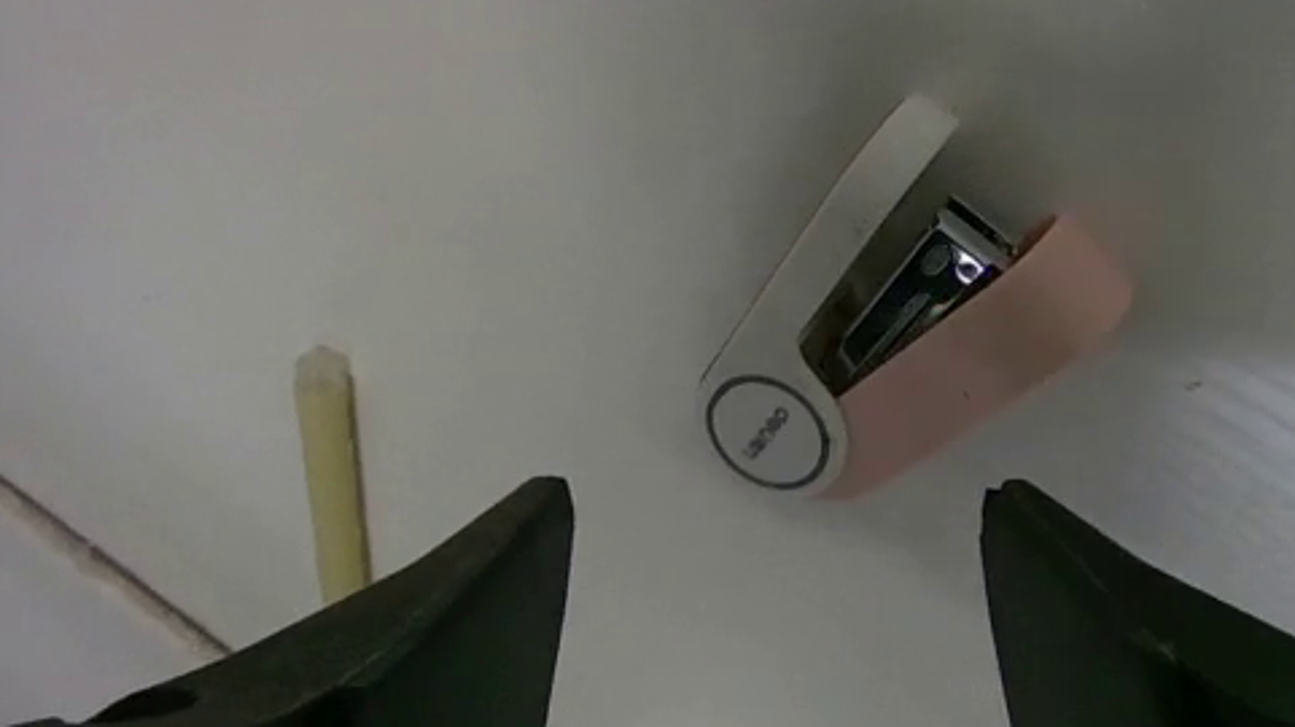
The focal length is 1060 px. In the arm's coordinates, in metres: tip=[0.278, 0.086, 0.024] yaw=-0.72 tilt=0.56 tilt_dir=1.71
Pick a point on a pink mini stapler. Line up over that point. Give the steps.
Pink mini stapler: at (903, 319)
Where the gripper would land: (834, 423)
Offset right in the picture ≈ 0.008 m
Offset up in the picture ≈ 0.016 m
Picture right, in the arm's axes = (cos(yaw), sin(yaw)) = (cos(-0.72), sin(-0.72)) = (0.752, -0.659)
Picture up, in the arm's axes = (-sin(yaw), cos(yaw)) = (0.659, 0.752)
Move = offset right * picture right + offset up * picture up = 0.008 * (0.752, -0.659) + 0.016 * (0.659, 0.752) = (0.017, 0.007) m
Goal = tip + move = (0.278, 0.086) + (0.017, 0.007) = (0.295, 0.093) m
Length of the move = sqrt(0.017^2 + 0.007^2) = 0.018 m
Lined up before moving (within 0.02 m)? 0.018 < 0.02, so yes
